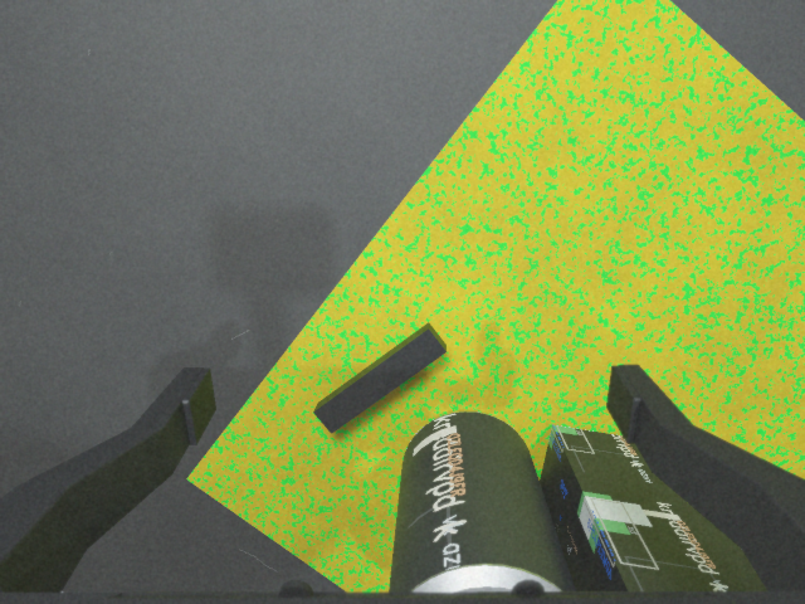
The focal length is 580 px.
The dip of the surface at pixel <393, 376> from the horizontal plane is 0°.
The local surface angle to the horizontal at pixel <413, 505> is 90°.
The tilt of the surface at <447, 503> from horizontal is 90°.
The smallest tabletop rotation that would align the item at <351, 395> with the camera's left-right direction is 38°.
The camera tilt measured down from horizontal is 76°.
